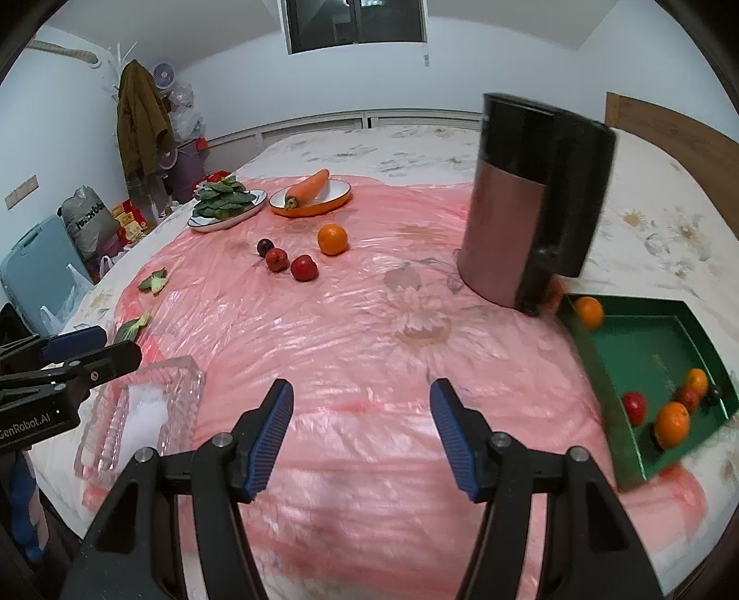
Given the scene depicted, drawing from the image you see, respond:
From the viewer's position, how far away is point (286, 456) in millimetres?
178

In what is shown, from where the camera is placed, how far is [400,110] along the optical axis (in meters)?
1.568

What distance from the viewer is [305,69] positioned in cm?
139.4

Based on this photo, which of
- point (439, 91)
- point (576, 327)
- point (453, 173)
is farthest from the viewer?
point (439, 91)

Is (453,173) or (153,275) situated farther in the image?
(453,173)

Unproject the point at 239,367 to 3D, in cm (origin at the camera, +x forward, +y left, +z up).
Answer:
(25.4, 11.8, -5.6)

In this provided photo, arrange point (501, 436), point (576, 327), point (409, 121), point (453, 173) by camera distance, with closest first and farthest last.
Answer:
point (501, 436) < point (576, 327) < point (453, 173) < point (409, 121)

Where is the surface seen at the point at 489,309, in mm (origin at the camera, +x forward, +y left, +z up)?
(296, -144, 0)

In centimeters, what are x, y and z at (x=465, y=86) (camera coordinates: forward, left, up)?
(135.5, -69.1, 148.5)

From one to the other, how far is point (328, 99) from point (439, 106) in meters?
0.753

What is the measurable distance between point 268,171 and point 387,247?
0.614 meters

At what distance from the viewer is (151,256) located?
47.2 cm

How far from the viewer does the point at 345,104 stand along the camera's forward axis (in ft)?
5.156

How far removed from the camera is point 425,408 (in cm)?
20.4

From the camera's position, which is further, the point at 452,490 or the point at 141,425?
the point at 141,425

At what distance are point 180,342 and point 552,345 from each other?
41.2 cm

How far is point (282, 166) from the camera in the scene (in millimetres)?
811

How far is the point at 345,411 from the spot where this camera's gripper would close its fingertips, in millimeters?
88

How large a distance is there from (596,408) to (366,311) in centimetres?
24.7

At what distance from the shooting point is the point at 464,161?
28.71 inches

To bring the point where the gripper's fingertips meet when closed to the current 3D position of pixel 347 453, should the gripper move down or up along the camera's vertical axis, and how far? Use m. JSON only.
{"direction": "down", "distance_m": 0.062}

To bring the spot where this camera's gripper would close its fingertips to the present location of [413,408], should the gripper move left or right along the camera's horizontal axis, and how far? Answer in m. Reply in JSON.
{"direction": "right", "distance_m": 0.038}

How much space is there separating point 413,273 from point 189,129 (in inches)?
87.67

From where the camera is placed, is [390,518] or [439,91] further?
[439,91]

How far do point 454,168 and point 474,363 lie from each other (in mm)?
633

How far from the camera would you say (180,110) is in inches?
55.00

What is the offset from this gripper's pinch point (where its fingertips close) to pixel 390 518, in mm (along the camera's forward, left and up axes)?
(12, -17, -93)
